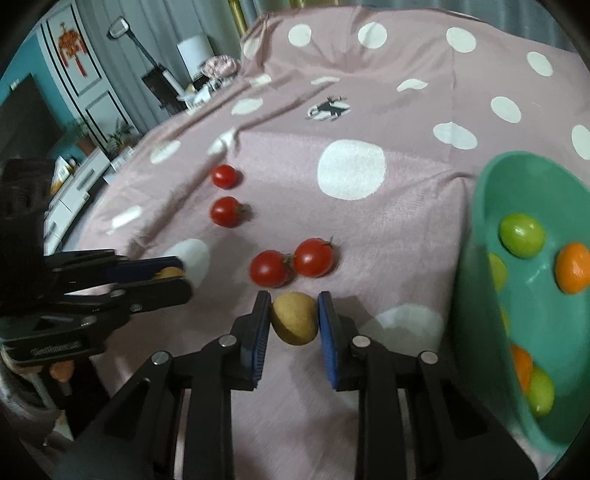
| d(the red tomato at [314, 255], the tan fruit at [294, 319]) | 6.0 centimeters. |
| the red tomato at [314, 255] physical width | 2.8 centimeters. |
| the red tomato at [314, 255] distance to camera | 15.3 centimeters. |
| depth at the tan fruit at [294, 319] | 10.1 centimeters. |
